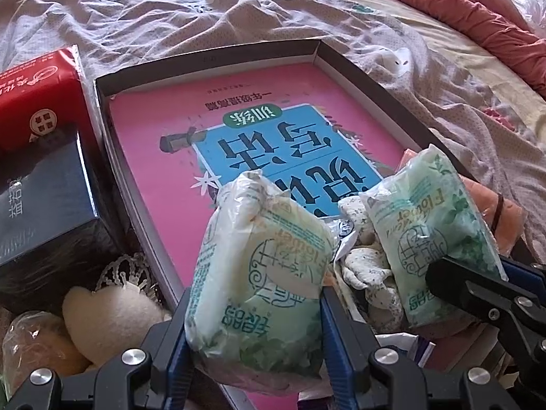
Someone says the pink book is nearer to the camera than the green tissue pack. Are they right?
no
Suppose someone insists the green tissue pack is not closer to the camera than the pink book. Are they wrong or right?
wrong
